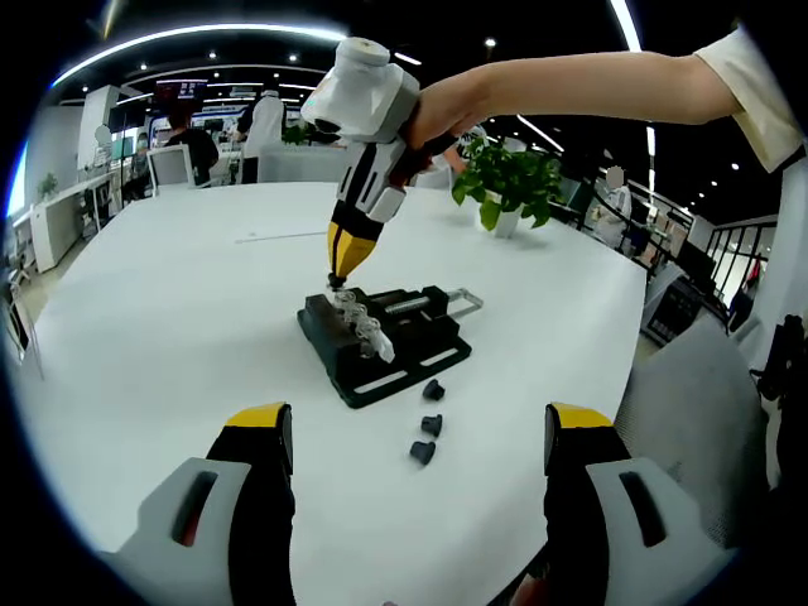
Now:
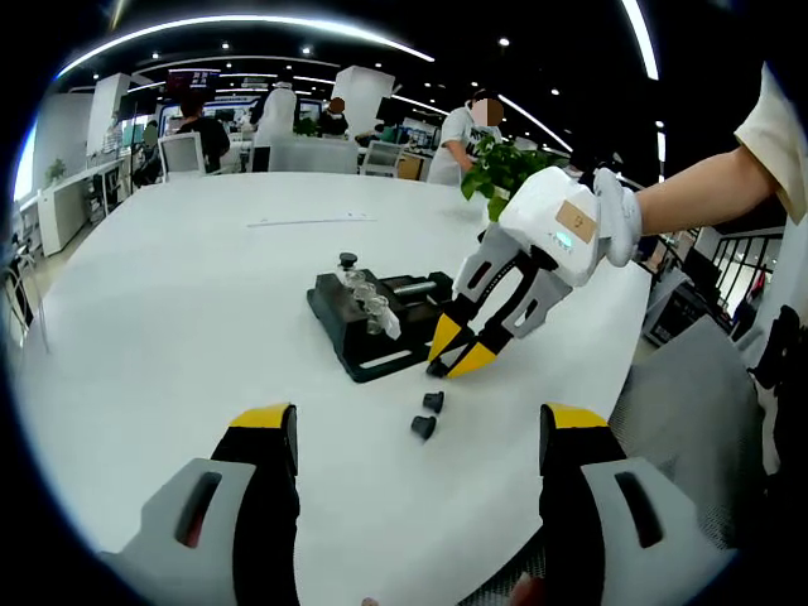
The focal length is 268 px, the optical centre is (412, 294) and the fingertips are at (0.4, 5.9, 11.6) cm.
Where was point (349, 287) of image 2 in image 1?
[339, 308]
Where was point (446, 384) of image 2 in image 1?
[443, 405]
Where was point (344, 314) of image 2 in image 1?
[335, 338]
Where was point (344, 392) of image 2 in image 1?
[338, 417]
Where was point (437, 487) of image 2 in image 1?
[436, 506]
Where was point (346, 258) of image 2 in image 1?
[335, 279]
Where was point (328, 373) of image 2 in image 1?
[322, 397]
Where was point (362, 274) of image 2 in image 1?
[353, 294]
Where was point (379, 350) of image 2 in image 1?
[373, 373]
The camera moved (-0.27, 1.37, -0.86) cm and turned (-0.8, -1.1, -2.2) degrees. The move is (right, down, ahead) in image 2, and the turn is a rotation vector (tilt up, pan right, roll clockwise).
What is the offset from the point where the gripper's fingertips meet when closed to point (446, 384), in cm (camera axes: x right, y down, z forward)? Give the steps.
In image 1: (443, 405)
Lens distortion: too large to triangulate
Estimated depth ~ 23.4 cm
Right of the camera ~ 3.1 cm
Down from the camera ~ 8.2 cm
From the fingertips = (right, down, depth) - fingertips = (3.1, 8.2, 23.4) - (0.4, 5.9, 11.6) = (2.7, 2.3, 11.8) cm
Between the fingers? no
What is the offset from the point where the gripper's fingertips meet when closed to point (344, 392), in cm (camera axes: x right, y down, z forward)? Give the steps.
In image 1: (338, 417)
Lens distortion: too large to triangulate
Estimated depth ~ 20.1 cm
Right of the camera ~ -5.5 cm
Down from the camera ~ 7.9 cm
From the fingertips = (right, down, depth) - fingertips = (-5.5, 7.9, 20.1) - (0.4, 5.9, 11.6) = (-5.9, 2.0, 8.5) cm
Between the fingers? no
